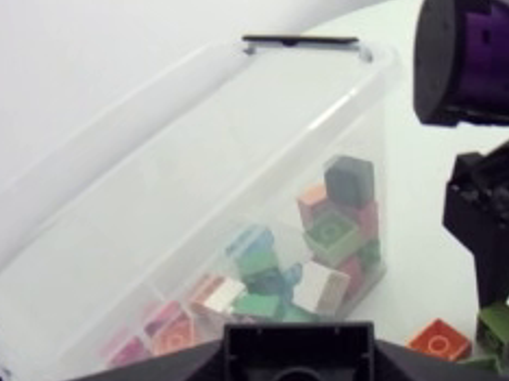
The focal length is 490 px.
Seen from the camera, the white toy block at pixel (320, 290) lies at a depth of 32.2 cm.
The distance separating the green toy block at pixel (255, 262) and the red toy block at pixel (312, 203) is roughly 4.9 cm.
